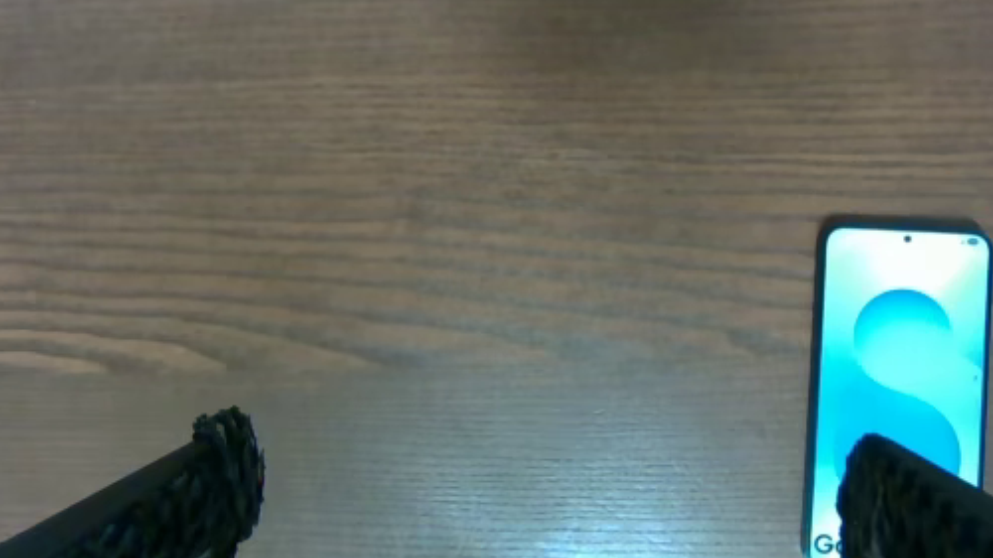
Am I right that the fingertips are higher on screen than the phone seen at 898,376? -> No.
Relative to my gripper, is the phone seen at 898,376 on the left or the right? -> The answer is right.
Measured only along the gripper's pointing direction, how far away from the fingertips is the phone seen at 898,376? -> 16.4 cm from the fingertips.
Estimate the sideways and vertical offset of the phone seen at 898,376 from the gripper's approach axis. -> Move 15.8 cm right and 10.7 cm down.
